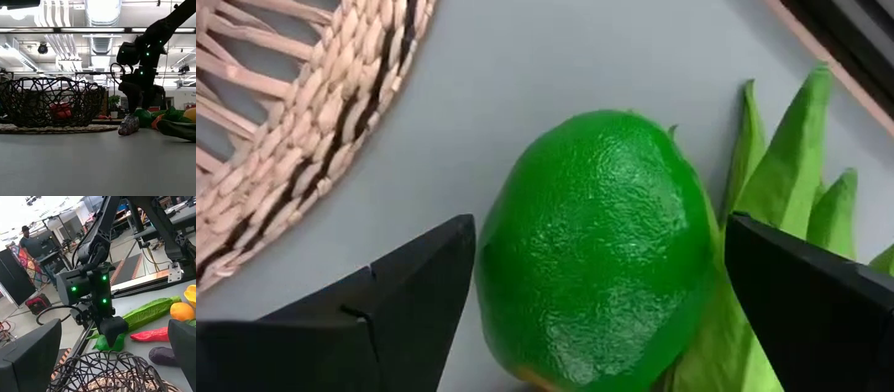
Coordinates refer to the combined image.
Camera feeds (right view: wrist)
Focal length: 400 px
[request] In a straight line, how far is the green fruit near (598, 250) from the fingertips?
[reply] 9 mm
